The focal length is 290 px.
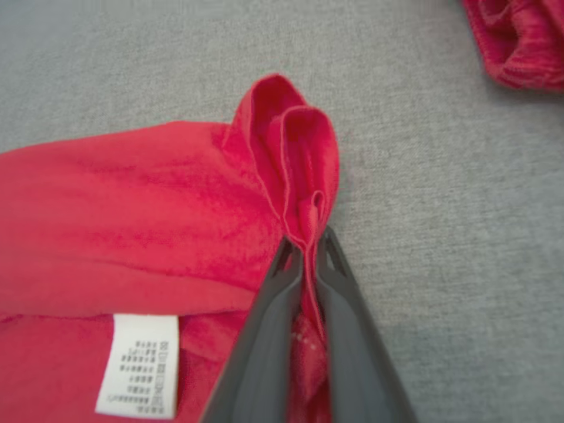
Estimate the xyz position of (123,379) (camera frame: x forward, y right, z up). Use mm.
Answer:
(91, -49, -52)

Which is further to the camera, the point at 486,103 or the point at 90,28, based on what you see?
the point at 90,28

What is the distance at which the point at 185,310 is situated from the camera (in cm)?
9.6

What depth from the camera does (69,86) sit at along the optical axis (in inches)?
7.03

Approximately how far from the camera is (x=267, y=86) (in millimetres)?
95

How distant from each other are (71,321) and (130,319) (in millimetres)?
29

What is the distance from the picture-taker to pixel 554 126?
101 mm

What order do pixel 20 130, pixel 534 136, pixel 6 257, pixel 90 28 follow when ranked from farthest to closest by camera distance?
pixel 90 28, pixel 20 130, pixel 6 257, pixel 534 136

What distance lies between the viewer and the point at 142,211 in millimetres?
117

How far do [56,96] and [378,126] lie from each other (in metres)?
0.191

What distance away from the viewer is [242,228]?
0.345 feet

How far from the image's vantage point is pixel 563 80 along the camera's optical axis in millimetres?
92

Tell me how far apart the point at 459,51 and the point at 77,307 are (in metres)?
0.185

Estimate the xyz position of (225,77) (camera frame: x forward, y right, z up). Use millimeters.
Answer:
(148, -28, 68)

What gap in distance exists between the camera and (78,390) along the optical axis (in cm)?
9.7

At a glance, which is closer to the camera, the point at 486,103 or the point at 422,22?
the point at 486,103

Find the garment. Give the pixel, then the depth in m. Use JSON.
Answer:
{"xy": [97, 206], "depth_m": 0.123}

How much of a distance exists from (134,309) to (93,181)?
6.4cm
